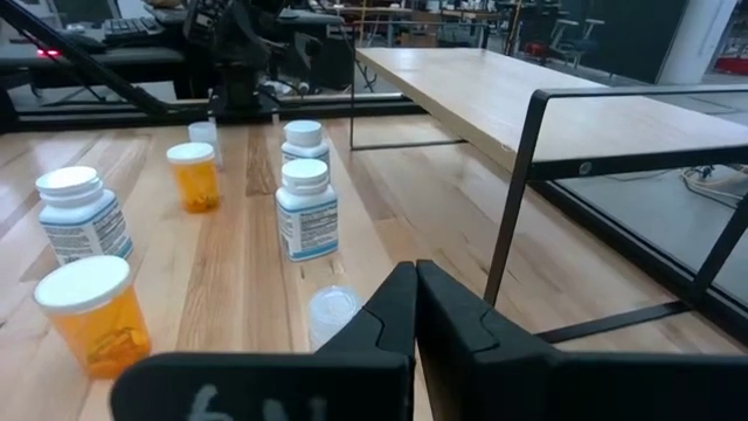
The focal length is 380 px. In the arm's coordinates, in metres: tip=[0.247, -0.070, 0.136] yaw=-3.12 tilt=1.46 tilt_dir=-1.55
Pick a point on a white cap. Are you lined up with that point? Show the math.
White cap: pixel (89, 281)
Going straight down, the gripper lands: below the image
Offset right in the image: about -0.174 m
Offset up in the image: about 0.085 m
Image right, in the arm's axes = (cos(yaw), sin(yaw)) = (cos(-3.12), sin(-3.12)) = (-1.000, -0.022)
Image up, in the arm's axes = (-sin(yaw), cos(yaw)) = (0.022, -1.000)
Move = offset right * image right + offset up * image up = -0.174 * (-1.000, -0.022) + 0.085 * (0.022, -1.000) = (0.176, -0.081) m
Goal = tip + move = (0.247, -0.070) + (0.176, -0.081) = (0.423, -0.151) m
Distance to move = sqrt(0.176^2 + (-0.081)^2) = 0.194 m
Lined up (within 0.02 m)? 0.194 >= 0.02, so no
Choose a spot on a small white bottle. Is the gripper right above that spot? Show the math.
Small white bottle: pixel (305, 145)
Going straight down, the gripper lands: below the image
Offset right in the image: about -0.089 m
Offset up in the image: about 0.314 m
Image right, in the arm's axes = (cos(yaw), sin(yaw)) = (cos(-3.12), sin(-3.12)) = (-1.000, -0.022)
Image up, in the arm's axes = (-sin(yaw), cos(yaw)) = (0.022, -1.000)
Move = offset right * image right + offset up * image up = -0.089 * (-1.000, -0.022) + 0.314 * (0.022, -1.000) = (0.096, -0.312) m
Goal = tip + move = (0.247, -0.070) + (0.096, -0.312) = (0.343, -0.382) m
Distance to move = sqrt(0.096^2 + (-0.312)^2) = 0.326 m
Lined up (within 0.02 m)? 0.326 >= 0.02, so no
